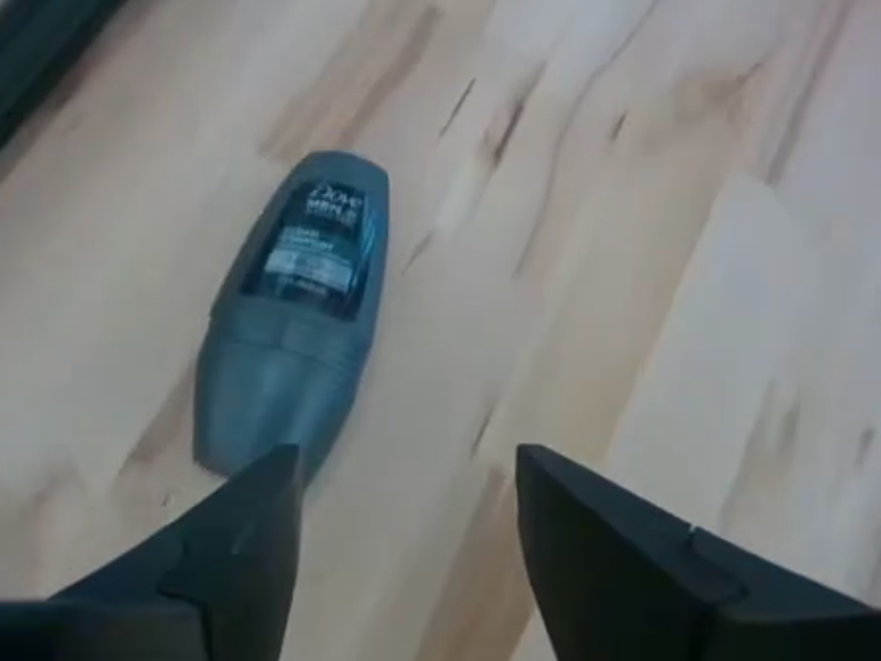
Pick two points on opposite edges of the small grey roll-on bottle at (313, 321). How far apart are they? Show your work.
Physical size: about 4.4 cm
Endpoints: (219, 296), (373, 338)
Size in the image = sqrt((373 - 219)^2 + (338 - 296)^2) = 160 px
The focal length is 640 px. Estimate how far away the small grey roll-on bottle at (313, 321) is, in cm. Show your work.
Distance = focal length * physical size / size in the image = 640 * 4.4 / 160 = 17.6 cm
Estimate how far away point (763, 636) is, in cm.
5.2
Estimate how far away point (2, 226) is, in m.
0.211
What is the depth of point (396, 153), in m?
0.231
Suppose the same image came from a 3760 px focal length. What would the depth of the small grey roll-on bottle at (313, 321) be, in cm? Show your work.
Distance = focal length * physical size / size in the image = 3760 * 4.4 / 160 = 103.4 cm
